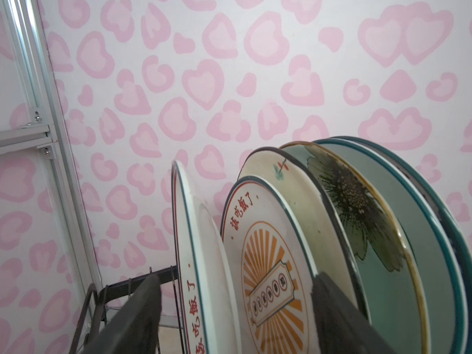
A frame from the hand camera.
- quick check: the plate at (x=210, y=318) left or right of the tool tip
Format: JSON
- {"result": "left"}
